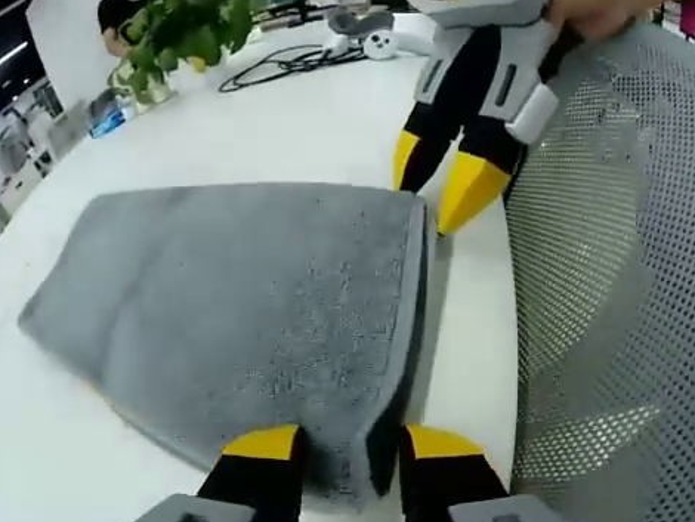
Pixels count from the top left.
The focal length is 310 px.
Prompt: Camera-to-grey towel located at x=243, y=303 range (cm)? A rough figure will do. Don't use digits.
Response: sixteen centimetres

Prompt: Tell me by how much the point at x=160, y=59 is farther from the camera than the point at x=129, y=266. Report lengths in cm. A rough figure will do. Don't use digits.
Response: twenty-six centimetres

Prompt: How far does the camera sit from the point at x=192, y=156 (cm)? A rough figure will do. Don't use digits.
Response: thirty-three centimetres

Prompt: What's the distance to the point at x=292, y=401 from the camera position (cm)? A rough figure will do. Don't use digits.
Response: twelve centimetres

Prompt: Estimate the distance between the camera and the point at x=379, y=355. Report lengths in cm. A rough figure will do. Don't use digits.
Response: thirteen centimetres

